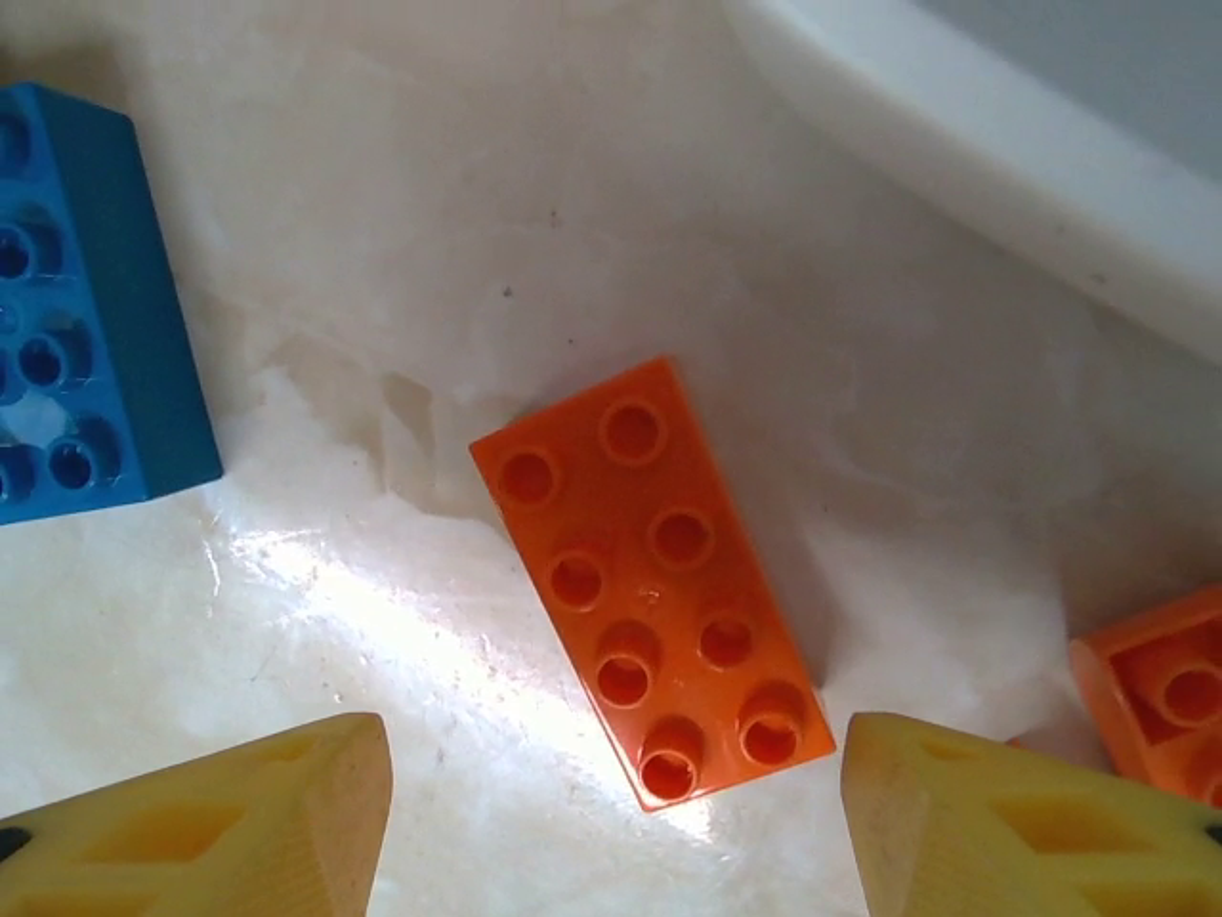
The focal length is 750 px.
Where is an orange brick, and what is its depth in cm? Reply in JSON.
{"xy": [604, 482], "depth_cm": 10.6}
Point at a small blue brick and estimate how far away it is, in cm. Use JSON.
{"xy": [104, 415], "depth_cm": 11.5}
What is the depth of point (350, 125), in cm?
12.1
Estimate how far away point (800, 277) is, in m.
0.116
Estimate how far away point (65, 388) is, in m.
0.114
